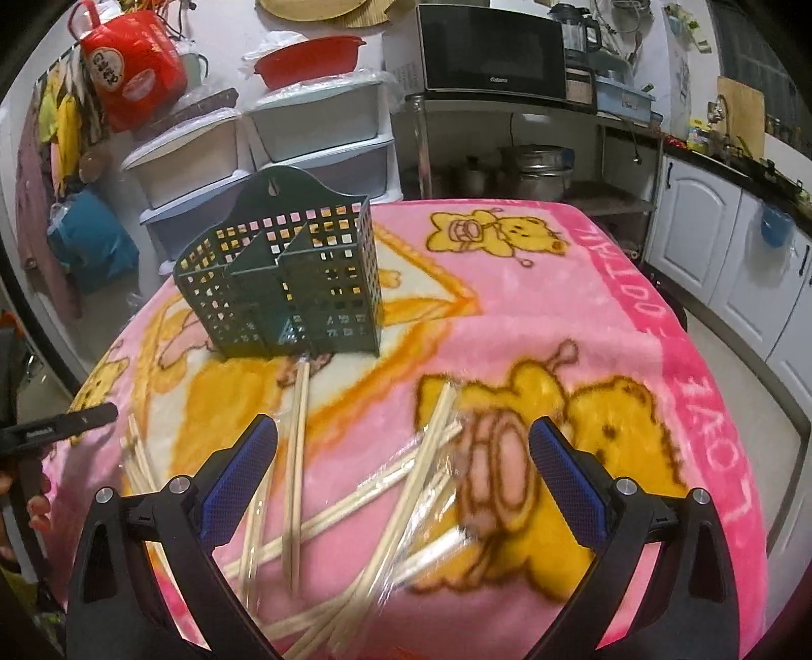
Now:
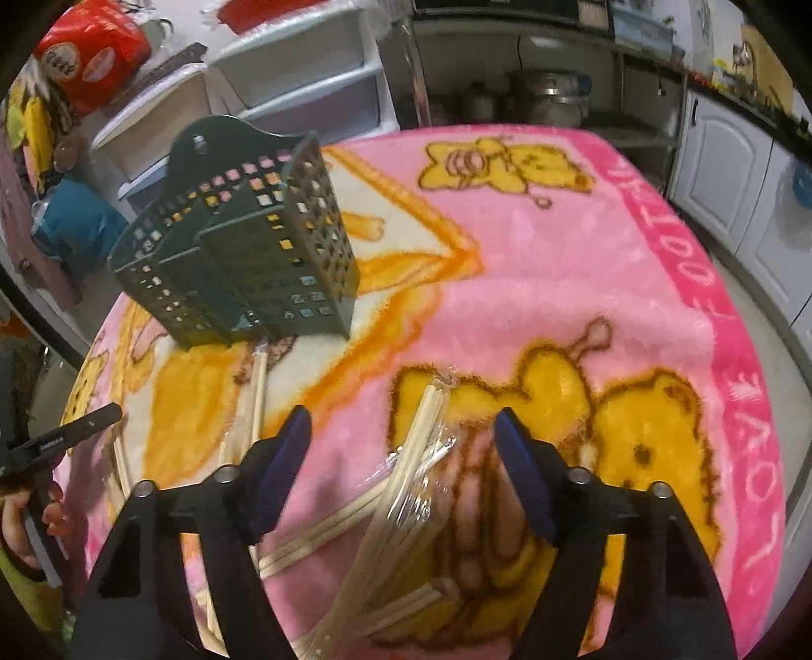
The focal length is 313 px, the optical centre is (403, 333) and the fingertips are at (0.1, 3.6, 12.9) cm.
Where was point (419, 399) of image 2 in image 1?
[438, 395]
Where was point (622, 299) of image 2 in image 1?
[586, 327]
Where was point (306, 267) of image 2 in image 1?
[361, 294]
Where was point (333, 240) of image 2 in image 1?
[374, 279]
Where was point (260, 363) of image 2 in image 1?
[304, 370]
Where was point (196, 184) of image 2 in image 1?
[260, 219]
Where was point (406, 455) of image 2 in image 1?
[431, 433]
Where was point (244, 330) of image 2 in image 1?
[289, 344]
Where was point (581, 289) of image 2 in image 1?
[556, 322]
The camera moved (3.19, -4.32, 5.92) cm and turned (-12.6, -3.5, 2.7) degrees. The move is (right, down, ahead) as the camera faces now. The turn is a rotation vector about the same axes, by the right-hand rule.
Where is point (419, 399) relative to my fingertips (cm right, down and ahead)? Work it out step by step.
Same point in image 1: (438, 395)
Lens distortion: small
Corrected for the turn = (438, 395) rotated by (12.6, 3.5, -2.7) degrees = (458, 323)
Parallax in y = 323 − 399 = -76 px
Pixels from centre = 323 − 333 = -10 px
Depth = (focal length × move down − pixels from centre × move ahead) ÷ parallax = (313 × (-4.32) − (-10) × 5.92) ÷ (-76) = (-1352.16 − (-59.2)) ÷ (-76) = -1292.96 ÷ (-76) = 17.0 cm
Right of the camera = (x − centre x) × depth ÷ focal length = (419 − 403) × 17.0 ÷ 313 = 0.9 cm
Down from the camera = (y − centre y) × depth ÷ focal length = (399 − 333) × 17.0 ÷ 313 = 3.6 cm
From the fingertips = (right, down, depth) − fingertips = (0.9, 3.6, 17.0) − (0.1, 3.6, 12.9) = (0.8, 0.0, 4.1) cm
Between the fingers? no
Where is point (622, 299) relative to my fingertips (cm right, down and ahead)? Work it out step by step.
Same point in image 1: (586, 327)
Lens distortion: too large to triangulate
Depth by eye ≈ 16.8 cm
Right of the camera ≈ 14.5 cm
Down from the camera ≈ -2.3 cm
From the fingertips = (right, down, depth) − fingertips = (14.5, -2.3, 16.8) − (0.1, 3.6, 12.9) = (14.4, -5.9, 3.9) cm
Between the fingers? no
